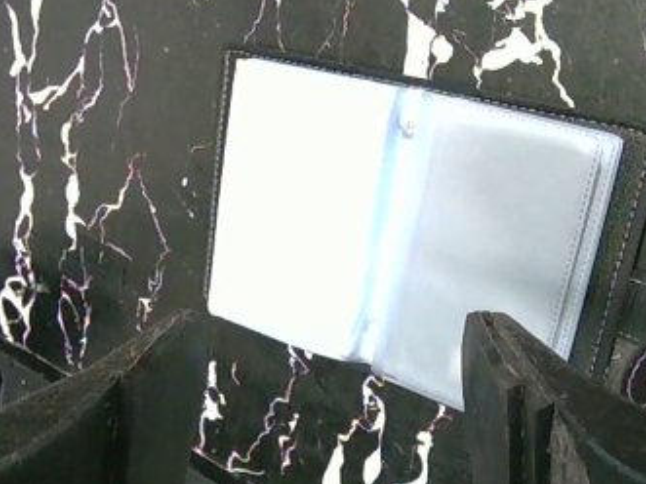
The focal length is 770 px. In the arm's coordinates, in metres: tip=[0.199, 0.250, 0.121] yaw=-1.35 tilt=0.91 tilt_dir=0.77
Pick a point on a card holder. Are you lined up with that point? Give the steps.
Card holder: at (387, 209)
Going straight down, the gripper lands at: (526, 253)
Error right in the picture ≈ -0.048 m
Error up in the picture ≈ 0.011 m
Picture right, in the arm's axes = (cos(yaw), sin(yaw)) = (cos(-1.35), sin(-1.35)) = (0.219, -0.976)
Picture up, in the arm's axes = (-sin(yaw), cos(yaw)) = (0.976, 0.219)
Move = error right × picture right + error up × picture up = -0.048 × (0.219, -0.976) + 0.011 × (0.976, 0.219) = (0.000, 0.049) m
New position = tip + move = (0.199, 0.250) + (0.000, 0.049) = (0.199, 0.299) m
Distance to move = √(0.000² + 0.049²) = 0.049 m
Lined up (within 0.02 m)? 0.049 ≥ 0.02, so no
